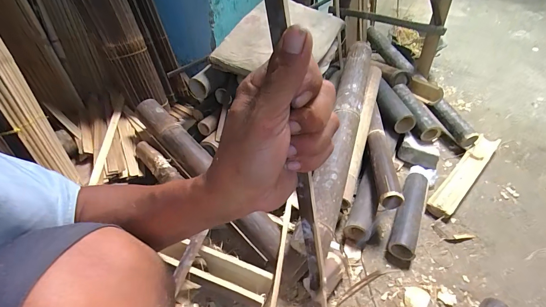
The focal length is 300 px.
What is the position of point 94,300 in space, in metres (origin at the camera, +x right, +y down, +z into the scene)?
(-0.106, 0.087, 0.175)

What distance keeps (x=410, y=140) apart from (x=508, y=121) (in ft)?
1.755

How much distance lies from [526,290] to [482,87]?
3.256 ft

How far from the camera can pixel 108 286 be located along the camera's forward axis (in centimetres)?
18.4

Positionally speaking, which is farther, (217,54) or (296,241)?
(217,54)

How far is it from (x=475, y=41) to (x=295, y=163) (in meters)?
1.984

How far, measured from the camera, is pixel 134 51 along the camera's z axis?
2.738 ft

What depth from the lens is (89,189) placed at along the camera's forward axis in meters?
0.316

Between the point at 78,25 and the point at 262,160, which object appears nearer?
the point at 262,160

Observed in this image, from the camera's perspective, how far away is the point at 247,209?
0.226 m

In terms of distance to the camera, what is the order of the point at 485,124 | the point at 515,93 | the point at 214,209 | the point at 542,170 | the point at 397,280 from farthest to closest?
the point at 515,93, the point at 485,124, the point at 542,170, the point at 397,280, the point at 214,209

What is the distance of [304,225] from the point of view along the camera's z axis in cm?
27.2

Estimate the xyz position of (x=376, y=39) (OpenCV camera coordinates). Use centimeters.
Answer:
(49.0, -53.8, 139.7)

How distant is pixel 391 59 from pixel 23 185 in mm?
1303

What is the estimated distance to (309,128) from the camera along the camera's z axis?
0.675 feet

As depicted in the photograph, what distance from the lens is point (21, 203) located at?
0.244 metres

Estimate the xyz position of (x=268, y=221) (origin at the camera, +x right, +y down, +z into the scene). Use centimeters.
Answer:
(-1.1, 16.3, 71.4)

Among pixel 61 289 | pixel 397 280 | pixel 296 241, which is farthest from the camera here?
pixel 397 280

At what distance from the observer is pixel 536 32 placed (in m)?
1.775

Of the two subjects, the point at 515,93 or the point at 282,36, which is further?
the point at 515,93

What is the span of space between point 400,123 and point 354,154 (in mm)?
262

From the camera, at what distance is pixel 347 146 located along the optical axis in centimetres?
75.9

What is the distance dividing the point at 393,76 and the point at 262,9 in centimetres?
52.7
